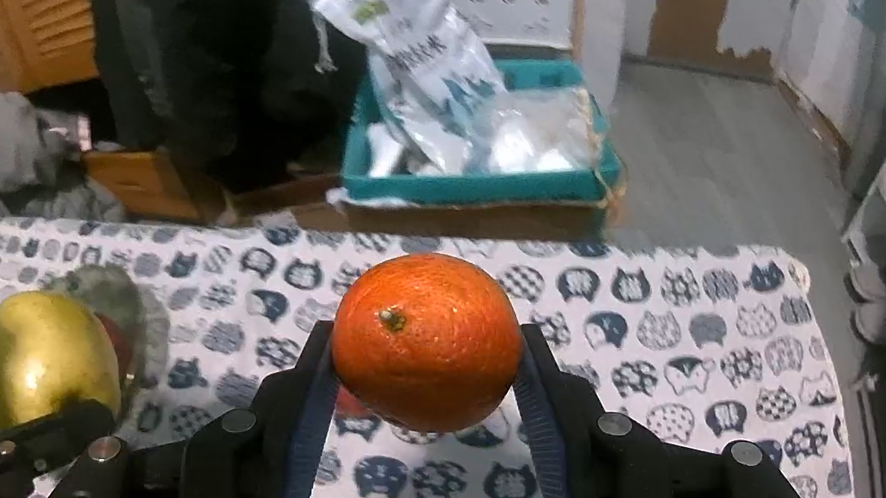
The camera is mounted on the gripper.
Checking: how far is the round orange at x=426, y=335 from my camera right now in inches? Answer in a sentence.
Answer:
The distance between the lens and the round orange at x=426, y=335 is 4 in.
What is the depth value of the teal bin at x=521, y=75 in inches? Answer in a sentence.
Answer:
The teal bin at x=521, y=75 appears at a camera distance of 29 in.
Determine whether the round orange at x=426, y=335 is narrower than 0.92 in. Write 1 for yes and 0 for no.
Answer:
0
